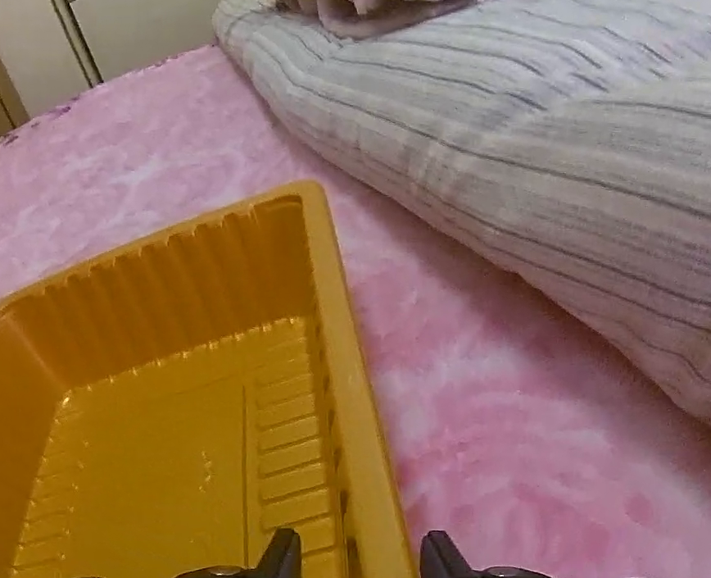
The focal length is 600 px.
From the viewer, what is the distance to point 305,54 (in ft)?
1.63

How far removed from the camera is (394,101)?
0.32 m

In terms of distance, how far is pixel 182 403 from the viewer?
292 mm

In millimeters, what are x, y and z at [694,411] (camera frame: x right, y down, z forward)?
(116, 38, 184)

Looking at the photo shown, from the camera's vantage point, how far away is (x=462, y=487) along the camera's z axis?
0.21 m

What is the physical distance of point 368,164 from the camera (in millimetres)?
372

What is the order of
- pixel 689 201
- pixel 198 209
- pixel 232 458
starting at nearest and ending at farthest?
pixel 689 201
pixel 232 458
pixel 198 209

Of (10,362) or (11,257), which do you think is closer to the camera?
(10,362)

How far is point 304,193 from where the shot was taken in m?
0.30

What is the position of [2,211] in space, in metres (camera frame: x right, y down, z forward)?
(-0.482, -0.126, 0.740)

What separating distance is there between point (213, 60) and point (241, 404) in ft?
2.99

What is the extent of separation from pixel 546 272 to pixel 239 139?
47.6cm

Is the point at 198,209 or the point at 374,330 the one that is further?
the point at 198,209

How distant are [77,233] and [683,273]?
1.806 feet

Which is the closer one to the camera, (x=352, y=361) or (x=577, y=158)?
(x=352, y=361)

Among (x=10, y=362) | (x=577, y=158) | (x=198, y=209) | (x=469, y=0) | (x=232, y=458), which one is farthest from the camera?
(x=198, y=209)

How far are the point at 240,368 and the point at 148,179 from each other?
391 mm

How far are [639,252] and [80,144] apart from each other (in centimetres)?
88.2

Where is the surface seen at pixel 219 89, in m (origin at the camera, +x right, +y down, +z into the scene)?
(-0.191, -0.290, 0.833)

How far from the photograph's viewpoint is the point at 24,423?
0.29 m

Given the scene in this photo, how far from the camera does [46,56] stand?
75.68 inches

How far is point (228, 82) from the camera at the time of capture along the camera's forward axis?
33.71 inches

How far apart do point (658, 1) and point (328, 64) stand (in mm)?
246
